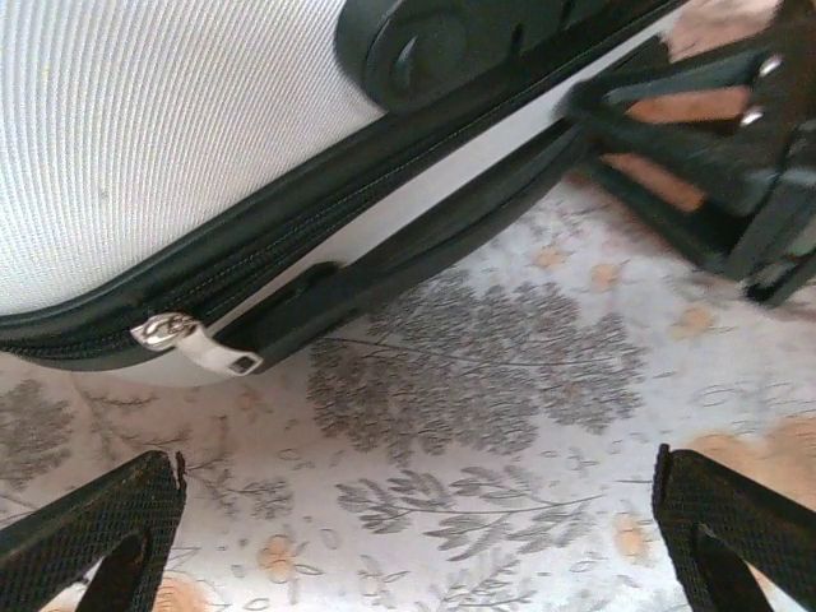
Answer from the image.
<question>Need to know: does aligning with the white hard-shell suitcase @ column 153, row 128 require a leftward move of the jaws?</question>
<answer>Yes</answer>
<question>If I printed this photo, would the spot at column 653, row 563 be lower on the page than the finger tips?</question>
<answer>Yes</answer>
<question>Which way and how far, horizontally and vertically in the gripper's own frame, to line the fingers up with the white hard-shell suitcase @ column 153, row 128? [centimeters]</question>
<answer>left: 4.8 and up: 6.1</answer>
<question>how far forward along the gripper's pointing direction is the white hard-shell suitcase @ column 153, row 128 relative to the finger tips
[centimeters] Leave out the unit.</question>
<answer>2.2</answer>
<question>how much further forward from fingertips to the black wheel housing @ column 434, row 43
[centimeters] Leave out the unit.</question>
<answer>4.4</answer>
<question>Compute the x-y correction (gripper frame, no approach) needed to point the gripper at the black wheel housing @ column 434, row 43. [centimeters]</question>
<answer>right: 0.3 and up: 7.5</answer>
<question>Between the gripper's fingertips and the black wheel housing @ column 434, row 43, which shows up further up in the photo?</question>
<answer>The black wheel housing @ column 434, row 43</answer>
